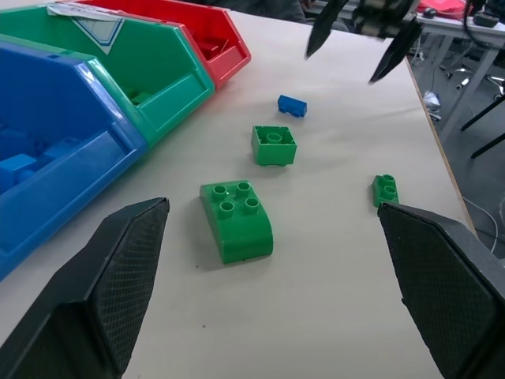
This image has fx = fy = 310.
The true width of the green block at (x=237, y=217) is 0.031 m.
From the lens, the small blue block at (x=289, y=106) is about 0.308 m away.
Looking through the camera, the larger block at (x=207, y=27) is about 0.341 m away.
